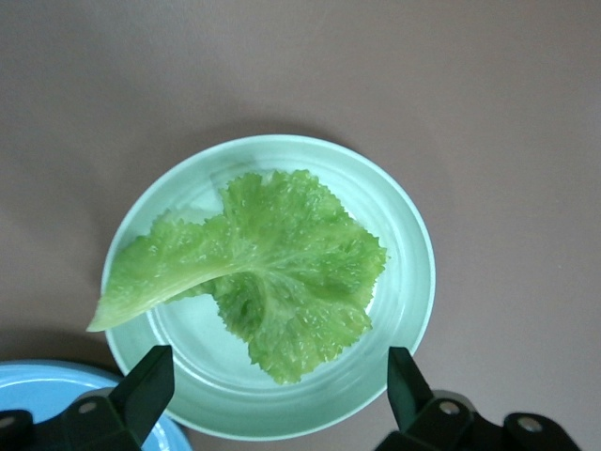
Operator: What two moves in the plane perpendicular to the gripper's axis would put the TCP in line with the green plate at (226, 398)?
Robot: left: 41 mm, down: 57 mm
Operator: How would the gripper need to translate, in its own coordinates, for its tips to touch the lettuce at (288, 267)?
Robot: right: 1 mm, up: 34 mm, forward: 59 mm
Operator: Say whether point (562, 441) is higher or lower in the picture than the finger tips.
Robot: lower
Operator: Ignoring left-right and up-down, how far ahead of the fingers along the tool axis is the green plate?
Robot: approximately 72 mm
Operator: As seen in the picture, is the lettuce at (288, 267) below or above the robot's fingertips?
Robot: above
